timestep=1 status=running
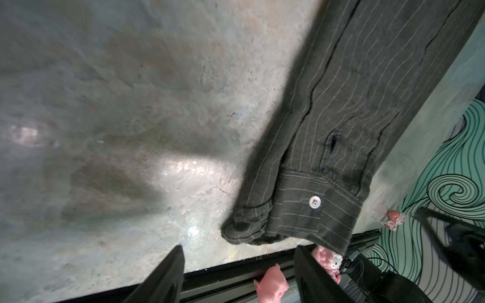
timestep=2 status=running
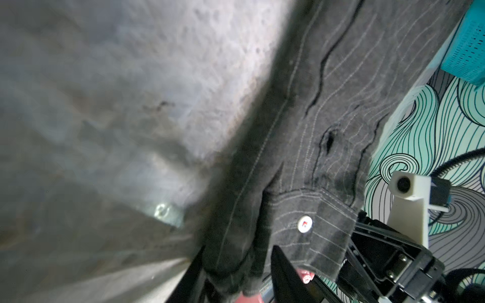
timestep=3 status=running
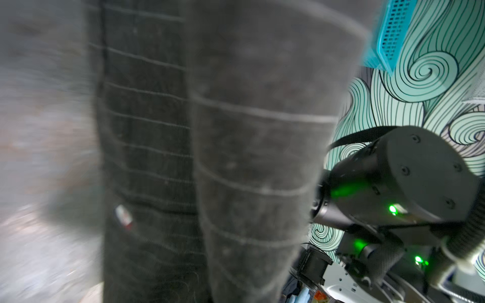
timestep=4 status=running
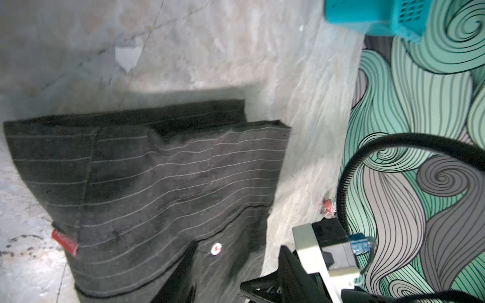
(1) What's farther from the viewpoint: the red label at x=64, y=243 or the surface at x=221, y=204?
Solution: The farther one is the surface at x=221, y=204.
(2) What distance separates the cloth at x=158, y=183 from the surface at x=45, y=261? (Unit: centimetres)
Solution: Approximately 9.3 cm.
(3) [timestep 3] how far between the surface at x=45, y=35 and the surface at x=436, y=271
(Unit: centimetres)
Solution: They're about 33.4 cm apart.
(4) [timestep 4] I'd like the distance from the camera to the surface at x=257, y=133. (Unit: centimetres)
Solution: Roughly 17.6 cm from the viewpoint.
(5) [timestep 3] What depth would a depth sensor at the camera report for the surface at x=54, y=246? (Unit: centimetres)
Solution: The surface at x=54, y=246 sits about 14.1 cm away.
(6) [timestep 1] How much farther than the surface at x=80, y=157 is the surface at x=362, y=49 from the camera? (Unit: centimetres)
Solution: By about 5.6 cm.
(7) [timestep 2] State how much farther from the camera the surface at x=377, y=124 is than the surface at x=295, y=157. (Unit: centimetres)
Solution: That's about 5.1 cm.
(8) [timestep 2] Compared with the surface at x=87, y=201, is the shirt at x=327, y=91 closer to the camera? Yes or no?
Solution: no
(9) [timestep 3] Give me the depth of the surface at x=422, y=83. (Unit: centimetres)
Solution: It's roughly 52.7 cm from the lens.
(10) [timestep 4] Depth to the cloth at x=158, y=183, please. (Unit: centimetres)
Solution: Roughly 12.5 cm.
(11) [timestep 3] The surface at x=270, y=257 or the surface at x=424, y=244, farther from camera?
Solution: The farther one is the surface at x=424, y=244.
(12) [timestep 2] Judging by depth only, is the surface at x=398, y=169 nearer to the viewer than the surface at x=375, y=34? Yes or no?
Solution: no
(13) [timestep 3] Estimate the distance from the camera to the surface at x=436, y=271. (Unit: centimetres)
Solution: 14.3 cm, roughly.
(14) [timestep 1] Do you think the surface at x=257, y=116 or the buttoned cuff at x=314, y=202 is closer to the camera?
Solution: The surface at x=257, y=116 is closer.
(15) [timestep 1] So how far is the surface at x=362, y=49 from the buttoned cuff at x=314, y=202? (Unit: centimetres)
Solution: They're about 12.7 cm apart.
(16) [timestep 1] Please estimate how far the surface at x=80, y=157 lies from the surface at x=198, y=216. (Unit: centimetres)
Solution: I get 7.7 cm.
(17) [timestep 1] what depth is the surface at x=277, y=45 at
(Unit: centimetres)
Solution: The surface at x=277, y=45 sits about 10.2 cm away.
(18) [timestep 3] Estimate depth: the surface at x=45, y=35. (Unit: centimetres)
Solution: Close to 10.7 cm.
